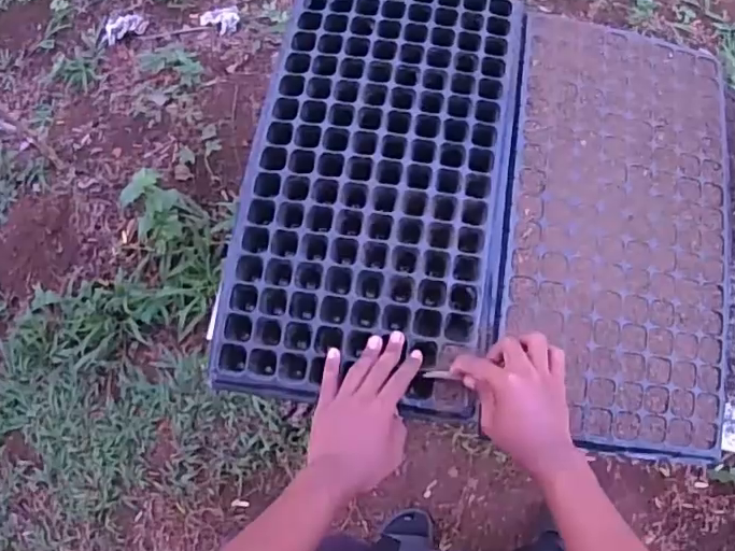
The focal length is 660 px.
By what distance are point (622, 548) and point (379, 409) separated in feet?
0.838

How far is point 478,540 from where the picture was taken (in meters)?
1.297

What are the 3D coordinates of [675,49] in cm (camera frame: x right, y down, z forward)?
(38.8, -31.2, 76.3)

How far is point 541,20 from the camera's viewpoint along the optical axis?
0.774 meters

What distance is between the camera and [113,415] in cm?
142.8

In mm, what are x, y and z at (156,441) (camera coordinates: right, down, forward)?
(-484, 360, 1412)

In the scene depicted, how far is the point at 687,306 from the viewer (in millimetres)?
670

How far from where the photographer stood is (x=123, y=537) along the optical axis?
1383mm

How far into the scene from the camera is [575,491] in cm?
48.6

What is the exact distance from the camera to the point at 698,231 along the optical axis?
2.283 ft

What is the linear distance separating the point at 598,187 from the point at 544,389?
269 mm

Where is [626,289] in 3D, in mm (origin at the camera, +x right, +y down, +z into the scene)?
(278, 9, 676)

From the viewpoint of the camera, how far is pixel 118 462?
140.5 centimetres

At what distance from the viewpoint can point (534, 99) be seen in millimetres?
741
